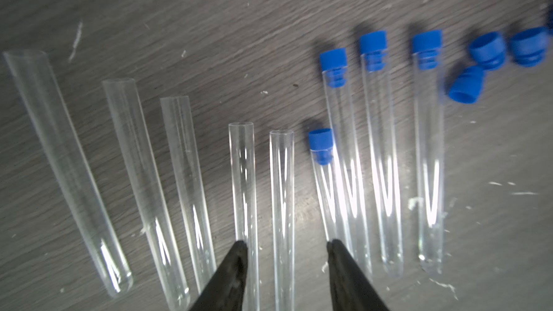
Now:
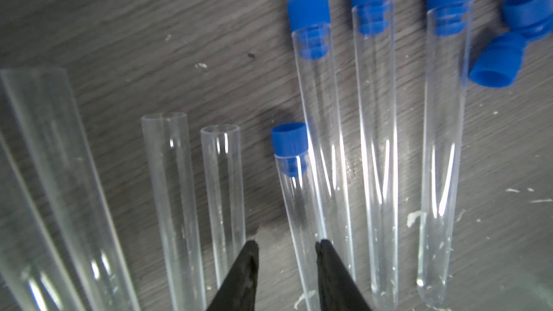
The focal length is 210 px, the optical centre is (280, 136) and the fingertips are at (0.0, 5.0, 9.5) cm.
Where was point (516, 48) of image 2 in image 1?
[478, 77]
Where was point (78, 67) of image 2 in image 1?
[193, 94]
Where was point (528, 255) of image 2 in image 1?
[518, 240]
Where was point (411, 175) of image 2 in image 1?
[409, 168]
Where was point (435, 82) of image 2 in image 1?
[422, 101]
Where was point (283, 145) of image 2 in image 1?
[316, 142]
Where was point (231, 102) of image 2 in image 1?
[282, 115]
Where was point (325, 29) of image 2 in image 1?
[343, 69]
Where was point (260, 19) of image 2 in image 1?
[301, 63]
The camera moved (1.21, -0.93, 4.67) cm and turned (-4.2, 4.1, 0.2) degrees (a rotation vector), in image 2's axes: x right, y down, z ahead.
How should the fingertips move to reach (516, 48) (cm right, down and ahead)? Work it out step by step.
Same point in image 1: (478, 77)
Lens distortion: small
With the camera's turn undone = (478, 77) rotated by (4.2, -4.1, -0.2) degrees = (455, 64)
Parallax in x = 455 - 516 = -61 px
Pixels from centre = 455 - 280 = 175 px
Depth = (focal length × move right - pixels from centre × move ahead) / parallax = (210 × 1.21 - 175 × 4.67) / (-61) = (254.1 - 817.25) / (-61) = -563.15 / (-61) = 9.2 cm
Right of the camera ≈ 10.5 cm
Down from the camera ≈ -3.6 cm
From the fingertips = (right, down, depth) - fingertips = (10.5, -3.6, 9.2) - (0.0, 5.0, 9.5) = (10.5, -8.6, -0.3) cm
Between the fingers? no
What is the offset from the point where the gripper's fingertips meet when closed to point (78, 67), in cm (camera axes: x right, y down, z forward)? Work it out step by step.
Same point in image 1: (193, 94)
Lens distortion: small
With the camera's turn undone = (193, 94) rotated by (4.2, -4.1, -0.2) degrees = (173, 76)
Parallax in x = 173 - 78 = 95 px
Pixels from centre = 173 - 280 = -107 px
Depth = (focal length × move right - pixels from centre × move ahead) / parallax = (210 × 1.21 - (-107) × 4.67) / 95 = (254.1 - (-499.69)) / 95 = 753.79 / 95 = 7.9 cm
Right of the camera ≈ -7.7 cm
Down from the camera ≈ -2.4 cm
From the fingertips = (right, down, depth) - fingertips = (-7.7, -2.4, 7.9) - (0.0, 5.0, 9.5) = (-7.7, -7.4, -1.6) cm
Between the fingers? no
